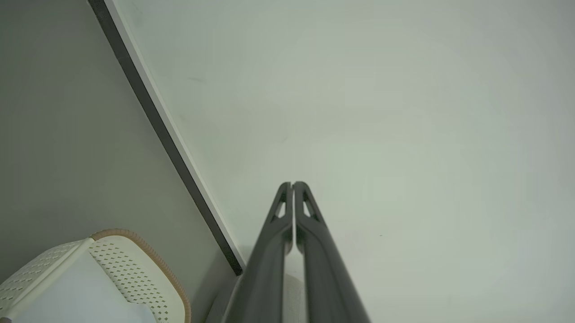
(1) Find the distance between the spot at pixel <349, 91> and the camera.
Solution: approx. 21 in
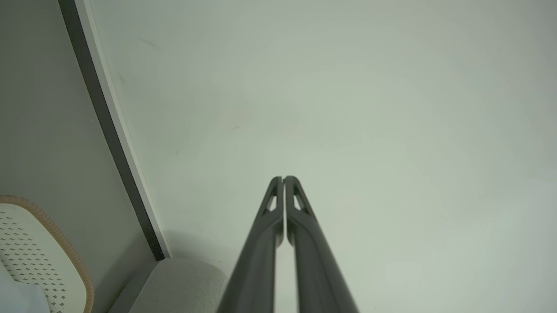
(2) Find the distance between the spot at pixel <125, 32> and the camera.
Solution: approx. 19 in
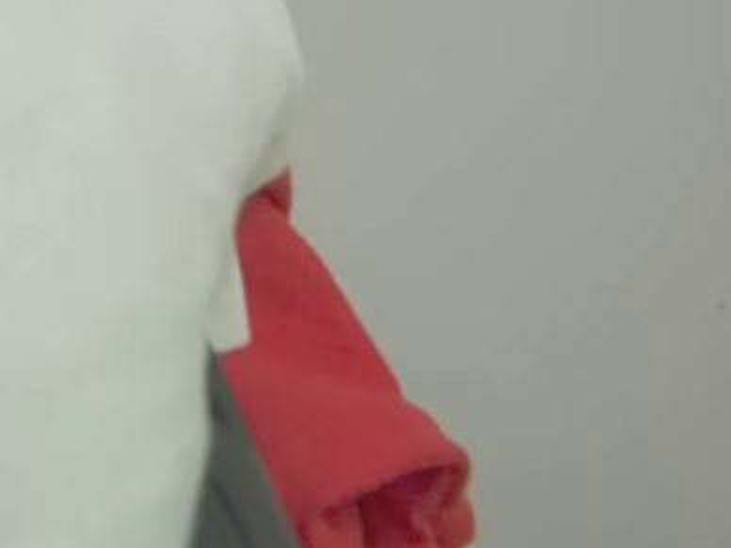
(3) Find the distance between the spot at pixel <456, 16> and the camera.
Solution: approx. 18 in
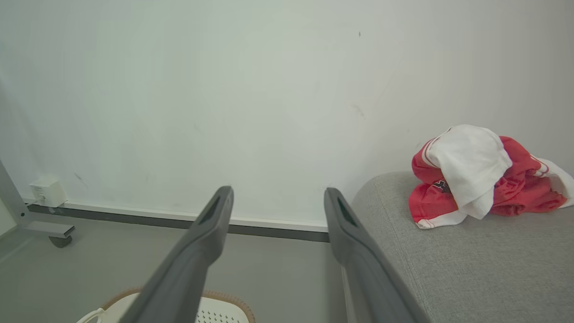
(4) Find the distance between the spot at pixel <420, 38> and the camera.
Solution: approx. 20 in
